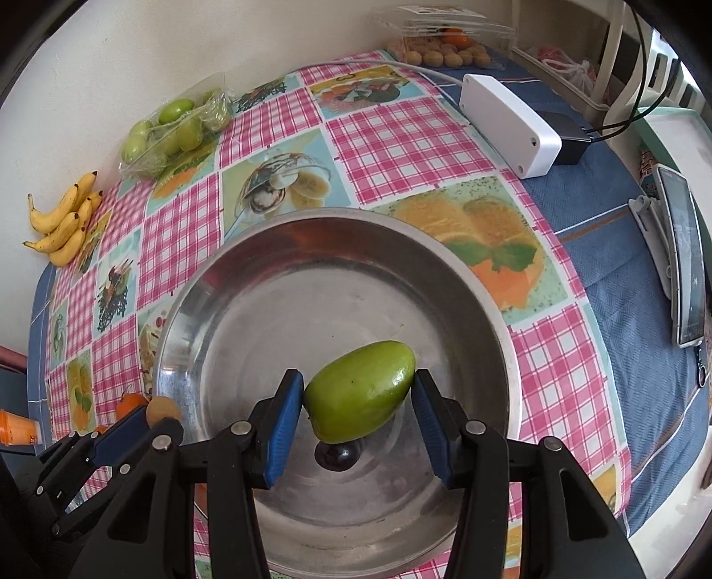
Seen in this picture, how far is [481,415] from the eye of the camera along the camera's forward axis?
0.13 meters

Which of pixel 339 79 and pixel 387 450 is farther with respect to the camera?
pixel 339 79

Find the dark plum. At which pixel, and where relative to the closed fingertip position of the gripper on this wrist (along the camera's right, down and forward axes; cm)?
(337, 453), offset (-1.1, 4.3, 0.4)

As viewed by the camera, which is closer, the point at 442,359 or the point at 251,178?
the point at 442,359

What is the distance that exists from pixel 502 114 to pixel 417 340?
0.664ft

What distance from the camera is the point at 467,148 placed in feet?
0.66

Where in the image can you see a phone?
[685, 258]

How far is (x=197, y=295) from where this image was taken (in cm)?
17.5

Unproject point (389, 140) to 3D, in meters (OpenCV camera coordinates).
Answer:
(0.031, -0.152, 0.216)

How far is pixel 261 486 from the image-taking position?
2.46 inches

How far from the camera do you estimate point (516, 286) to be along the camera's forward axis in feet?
0.53

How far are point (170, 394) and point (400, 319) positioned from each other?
17.5 cm

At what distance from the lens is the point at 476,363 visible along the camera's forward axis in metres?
0.14

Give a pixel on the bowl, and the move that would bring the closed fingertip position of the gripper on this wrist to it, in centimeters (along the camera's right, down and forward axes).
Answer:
(276, 276), offset (-5.8, -5.8, 6.1)

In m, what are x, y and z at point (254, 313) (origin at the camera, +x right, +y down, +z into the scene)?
(-0.073, 0.005, 0.190)

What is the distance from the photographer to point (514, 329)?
0.15 metres

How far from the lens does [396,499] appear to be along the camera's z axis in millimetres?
138

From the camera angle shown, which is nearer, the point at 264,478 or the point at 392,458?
the point at 264,478

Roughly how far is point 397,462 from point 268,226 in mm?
172

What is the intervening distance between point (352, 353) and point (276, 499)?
12.7 cm

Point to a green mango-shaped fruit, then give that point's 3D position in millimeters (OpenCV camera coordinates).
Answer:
(360, 394), at (2, 36, 108)
